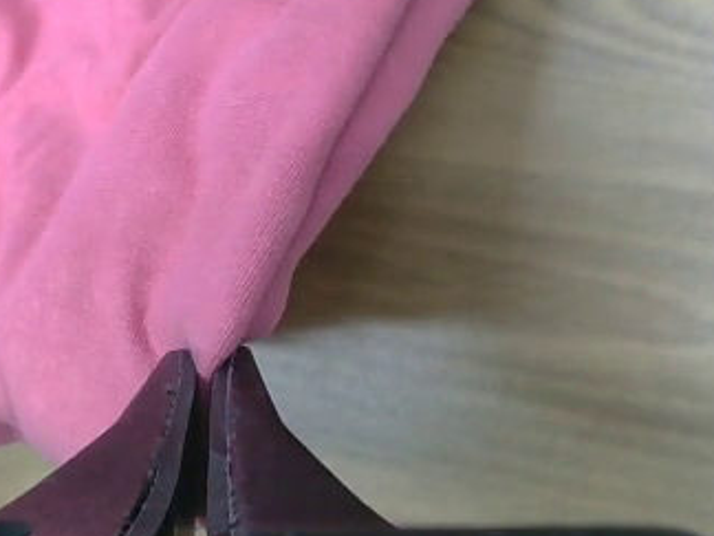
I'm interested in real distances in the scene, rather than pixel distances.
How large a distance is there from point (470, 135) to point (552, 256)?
0.036 meters

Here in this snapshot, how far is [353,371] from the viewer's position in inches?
9.50

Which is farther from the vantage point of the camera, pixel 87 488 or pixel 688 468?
pixel 688 468

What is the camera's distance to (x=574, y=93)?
0.711 ft

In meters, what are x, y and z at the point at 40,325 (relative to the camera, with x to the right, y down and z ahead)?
(-0.059, 0.011, 0.158)

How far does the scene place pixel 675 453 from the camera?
0.716 ft

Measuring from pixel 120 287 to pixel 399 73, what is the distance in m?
0.077

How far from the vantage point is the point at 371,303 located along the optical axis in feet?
0.779

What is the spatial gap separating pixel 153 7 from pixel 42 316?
94 millimetres

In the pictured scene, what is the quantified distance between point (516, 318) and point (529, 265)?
14 millimetres

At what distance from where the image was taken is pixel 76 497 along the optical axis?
81mm

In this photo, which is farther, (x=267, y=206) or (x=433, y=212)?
(x=433, y=212)

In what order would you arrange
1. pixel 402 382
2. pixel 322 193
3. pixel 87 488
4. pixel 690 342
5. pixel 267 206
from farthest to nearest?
1. pixel 402 382
2. pixel 690 342
3. pixel 322 193
4. pixel 267 206
5. pixel 87 488

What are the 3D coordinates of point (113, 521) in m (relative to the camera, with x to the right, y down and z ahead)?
(-0.021, 0.022, 0.074)

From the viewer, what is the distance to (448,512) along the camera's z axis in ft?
0.778

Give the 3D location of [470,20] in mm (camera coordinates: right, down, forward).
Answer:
(28, -62, 222)

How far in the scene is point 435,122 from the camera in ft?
0.746

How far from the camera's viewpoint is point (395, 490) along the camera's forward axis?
241 mm

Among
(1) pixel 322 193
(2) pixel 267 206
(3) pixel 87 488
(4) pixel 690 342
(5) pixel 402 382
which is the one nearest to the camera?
(3) pixel 87 488

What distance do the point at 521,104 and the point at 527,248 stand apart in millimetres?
35

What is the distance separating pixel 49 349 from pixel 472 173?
0.117 meters

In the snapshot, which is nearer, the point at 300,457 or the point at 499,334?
the point at 300,457

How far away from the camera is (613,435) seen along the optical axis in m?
0.222
